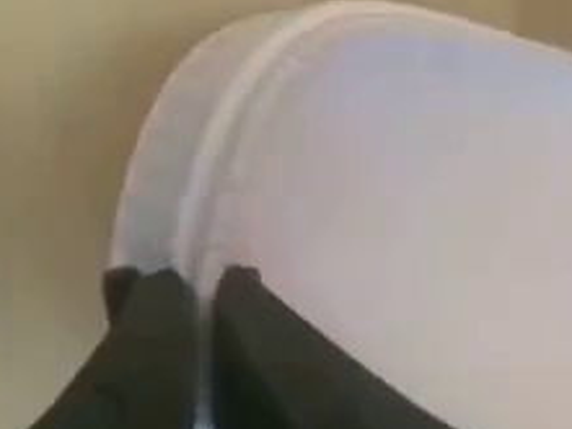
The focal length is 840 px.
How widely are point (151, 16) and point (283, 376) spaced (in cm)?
7.3

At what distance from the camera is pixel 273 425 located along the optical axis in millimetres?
75

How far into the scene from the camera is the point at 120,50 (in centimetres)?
12.9

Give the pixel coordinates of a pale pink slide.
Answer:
(526,241)

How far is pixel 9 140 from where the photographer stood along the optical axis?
123 mm

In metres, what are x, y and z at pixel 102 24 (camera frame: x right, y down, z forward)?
(-0.029, -0.030, 0.127)

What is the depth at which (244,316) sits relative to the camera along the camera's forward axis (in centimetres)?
9.0

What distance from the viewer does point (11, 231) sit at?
12.6 cm

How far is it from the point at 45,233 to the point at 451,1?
0.085 m

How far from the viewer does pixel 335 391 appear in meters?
0.076

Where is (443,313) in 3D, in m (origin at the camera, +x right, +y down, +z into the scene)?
(0.027, 0.018, 0.158)

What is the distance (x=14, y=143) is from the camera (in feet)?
0.406

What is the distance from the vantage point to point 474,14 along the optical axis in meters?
0.162
